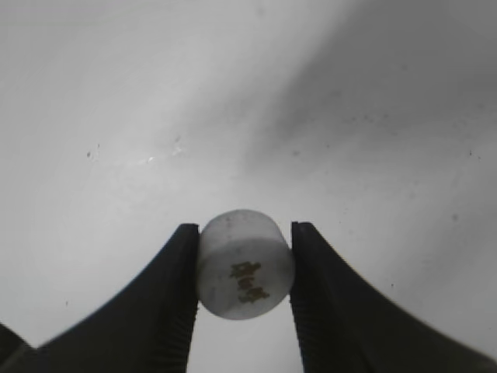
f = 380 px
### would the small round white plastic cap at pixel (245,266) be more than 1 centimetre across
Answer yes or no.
yes

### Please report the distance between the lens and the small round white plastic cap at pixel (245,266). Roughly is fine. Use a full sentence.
The estimated depth of the small round white plastic cap at pixel (245,266) from the camera is 11 centimetres.

